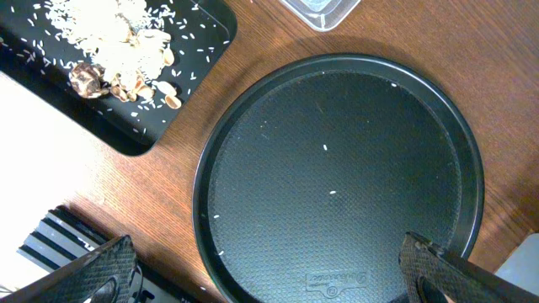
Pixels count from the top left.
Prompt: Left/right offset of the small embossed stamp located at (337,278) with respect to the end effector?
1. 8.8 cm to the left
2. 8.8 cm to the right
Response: 2. 8.8 cm to the right

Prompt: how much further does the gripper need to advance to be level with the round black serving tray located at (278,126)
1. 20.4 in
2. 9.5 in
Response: 2. 9.5 in

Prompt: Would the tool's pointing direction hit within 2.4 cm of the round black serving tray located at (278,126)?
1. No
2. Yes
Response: 1. No

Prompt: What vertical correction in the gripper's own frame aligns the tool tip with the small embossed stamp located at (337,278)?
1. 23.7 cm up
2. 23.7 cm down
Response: 2. 23.7 cm down

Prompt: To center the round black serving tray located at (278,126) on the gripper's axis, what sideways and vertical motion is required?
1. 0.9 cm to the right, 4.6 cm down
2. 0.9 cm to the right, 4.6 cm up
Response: 1. 0.9 cm to the right, 4.6 cm down

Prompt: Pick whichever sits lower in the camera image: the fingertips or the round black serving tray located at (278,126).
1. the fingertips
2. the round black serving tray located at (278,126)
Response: 1. the fingertips

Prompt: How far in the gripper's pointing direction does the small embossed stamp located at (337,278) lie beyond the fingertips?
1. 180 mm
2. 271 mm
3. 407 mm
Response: 1. 180 mm

